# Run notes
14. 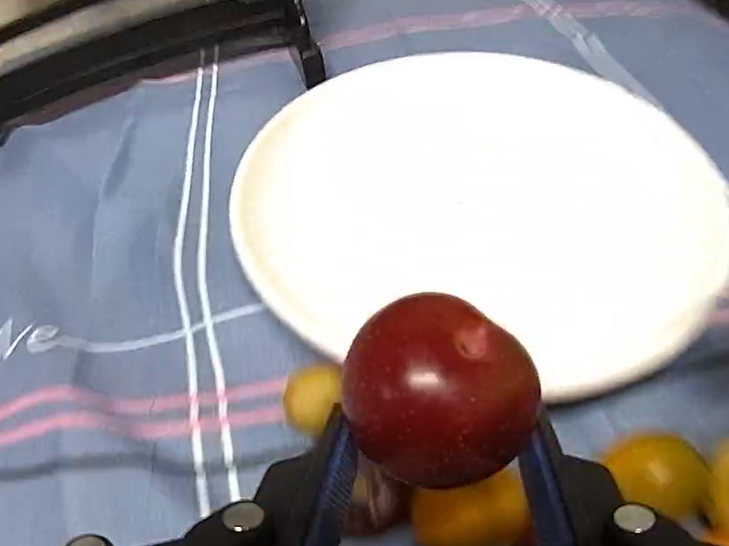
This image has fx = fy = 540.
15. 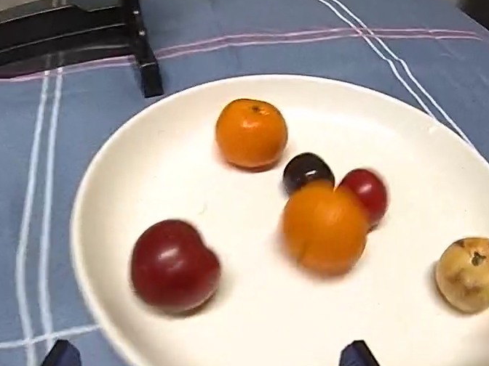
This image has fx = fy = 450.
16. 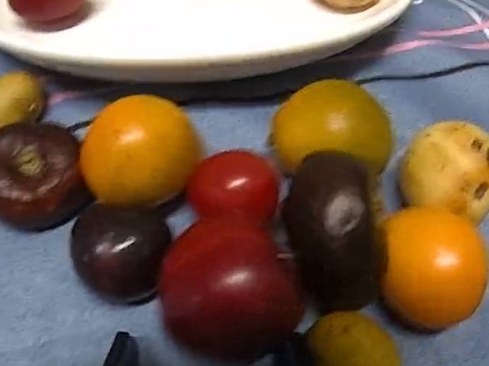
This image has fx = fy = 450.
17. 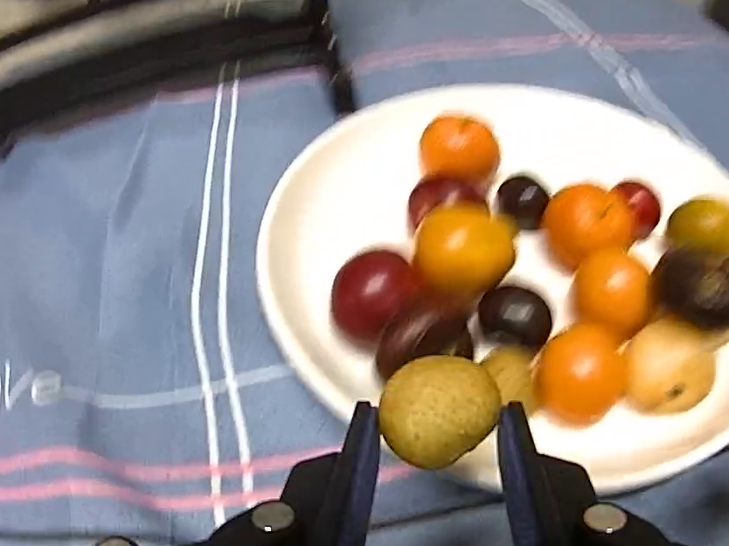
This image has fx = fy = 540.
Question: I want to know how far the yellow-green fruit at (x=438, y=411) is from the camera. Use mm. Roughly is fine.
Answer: ~109 mm

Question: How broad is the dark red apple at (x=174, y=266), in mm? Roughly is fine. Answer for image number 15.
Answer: ~38 mm

